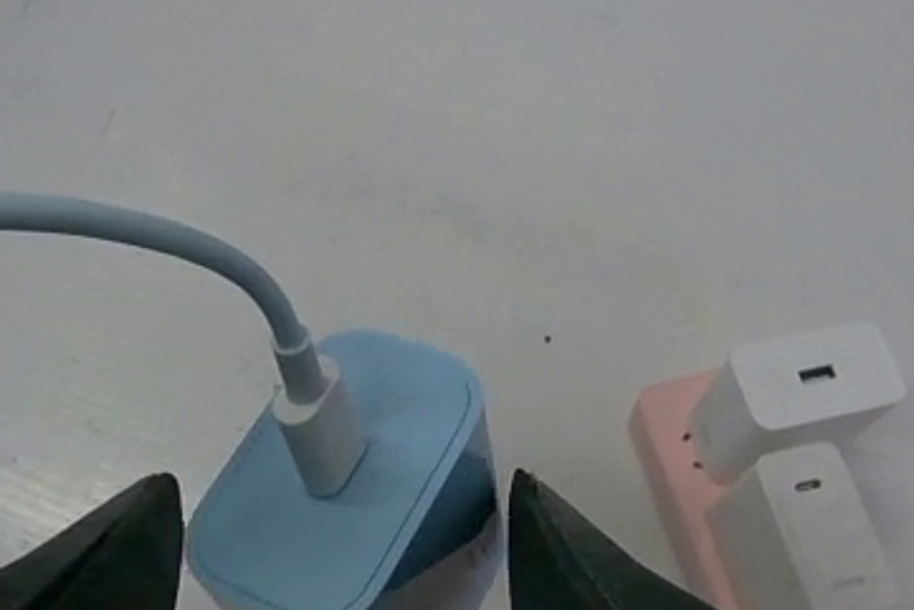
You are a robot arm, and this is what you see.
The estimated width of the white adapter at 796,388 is 4 centimeters.
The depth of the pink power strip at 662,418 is 38 centimeters.
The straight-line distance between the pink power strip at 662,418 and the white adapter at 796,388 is 6 centimeters.
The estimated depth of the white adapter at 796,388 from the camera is 33 centimeters.
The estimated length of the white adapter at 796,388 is 7 centimeters.
